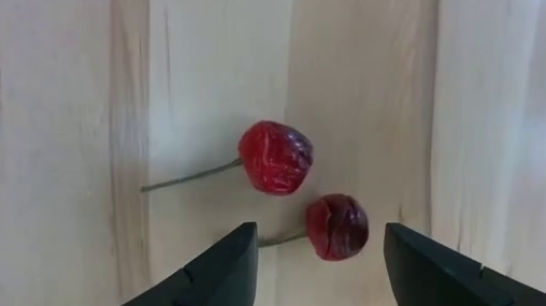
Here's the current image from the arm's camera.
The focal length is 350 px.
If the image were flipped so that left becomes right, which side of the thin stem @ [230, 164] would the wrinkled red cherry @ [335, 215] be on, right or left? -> Left.
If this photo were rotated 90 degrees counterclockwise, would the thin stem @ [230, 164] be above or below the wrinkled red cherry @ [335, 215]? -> Below.
